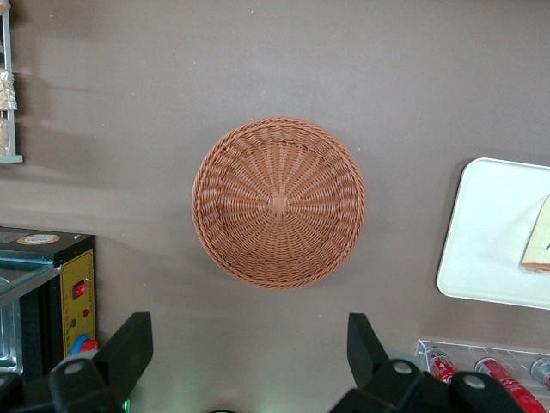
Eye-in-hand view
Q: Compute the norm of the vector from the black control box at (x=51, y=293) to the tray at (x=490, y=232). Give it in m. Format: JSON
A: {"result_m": 0.760}
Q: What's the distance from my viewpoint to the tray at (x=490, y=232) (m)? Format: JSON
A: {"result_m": 0.617}
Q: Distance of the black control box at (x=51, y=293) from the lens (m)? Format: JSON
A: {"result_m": 0.516}
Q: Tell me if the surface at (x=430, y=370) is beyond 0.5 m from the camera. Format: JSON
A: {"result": true}
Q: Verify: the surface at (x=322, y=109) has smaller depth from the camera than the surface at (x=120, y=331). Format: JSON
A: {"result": false}
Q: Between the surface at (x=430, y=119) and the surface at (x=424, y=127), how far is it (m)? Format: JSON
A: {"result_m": 0.018}
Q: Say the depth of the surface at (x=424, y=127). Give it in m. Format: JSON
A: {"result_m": 0.584}
